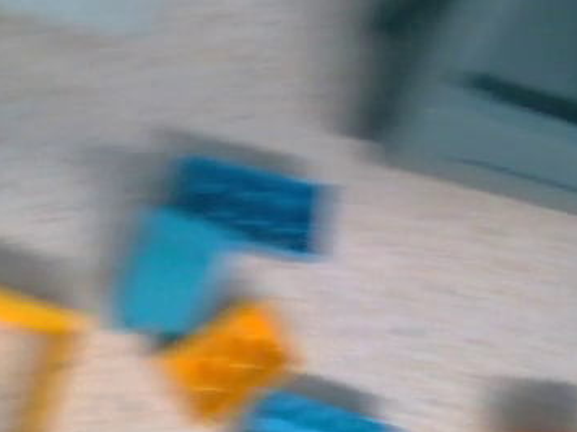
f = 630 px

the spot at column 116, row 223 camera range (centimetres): 25.5
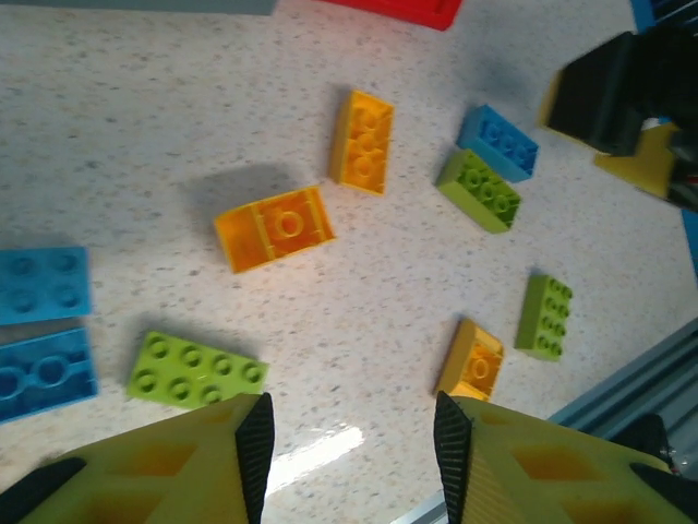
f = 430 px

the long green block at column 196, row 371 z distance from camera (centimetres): 21.1
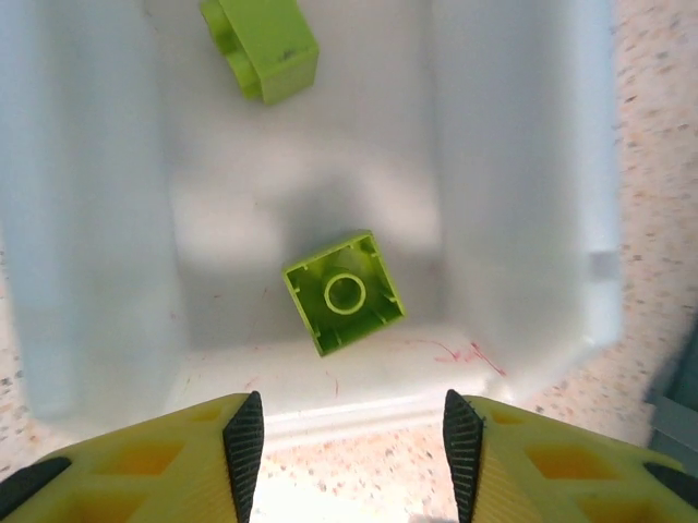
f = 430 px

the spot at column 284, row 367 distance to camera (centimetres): 16.0
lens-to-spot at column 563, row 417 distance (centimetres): 18.3
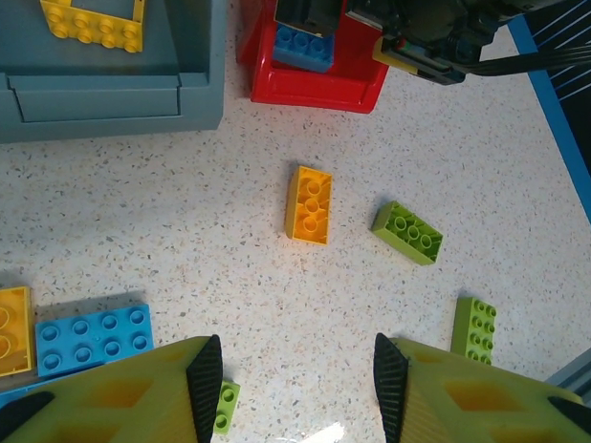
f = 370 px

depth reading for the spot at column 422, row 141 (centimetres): 41.2
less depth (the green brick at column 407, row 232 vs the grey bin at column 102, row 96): grey bin
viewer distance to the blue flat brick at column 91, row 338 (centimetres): 22.6
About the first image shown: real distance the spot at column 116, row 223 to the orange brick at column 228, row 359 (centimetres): 7.2
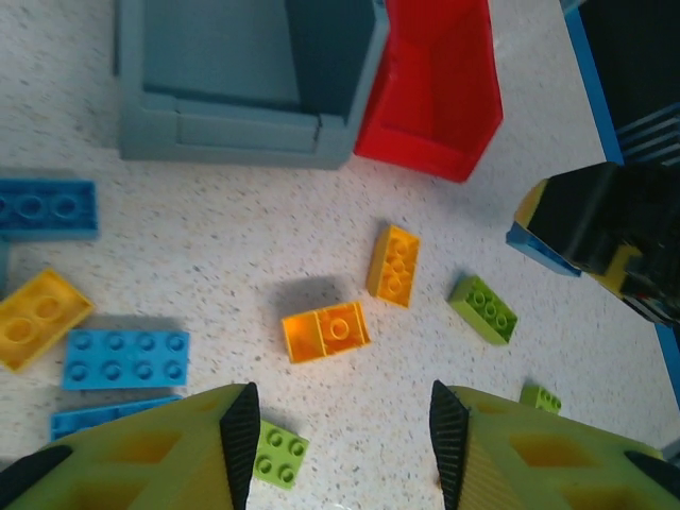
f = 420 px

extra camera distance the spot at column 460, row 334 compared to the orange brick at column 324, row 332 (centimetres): 10.4
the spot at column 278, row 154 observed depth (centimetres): 28.0
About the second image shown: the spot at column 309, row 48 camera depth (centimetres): 28.1
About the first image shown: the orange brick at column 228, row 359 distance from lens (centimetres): 24.1
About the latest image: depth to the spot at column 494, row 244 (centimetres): 43.1
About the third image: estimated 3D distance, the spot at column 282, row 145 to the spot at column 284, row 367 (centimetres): 8.2
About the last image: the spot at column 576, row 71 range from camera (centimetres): 60.9
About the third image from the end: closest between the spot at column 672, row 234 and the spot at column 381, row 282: spot at column 381, row 282
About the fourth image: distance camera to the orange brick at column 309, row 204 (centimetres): 31.3
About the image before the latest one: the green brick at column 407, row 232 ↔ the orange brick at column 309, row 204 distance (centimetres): 10.0
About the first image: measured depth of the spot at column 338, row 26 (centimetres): 30.9
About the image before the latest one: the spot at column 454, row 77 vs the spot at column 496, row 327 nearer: spot at column 454, row 77
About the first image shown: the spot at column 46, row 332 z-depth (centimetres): 23.4
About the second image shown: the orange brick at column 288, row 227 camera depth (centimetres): 22.2
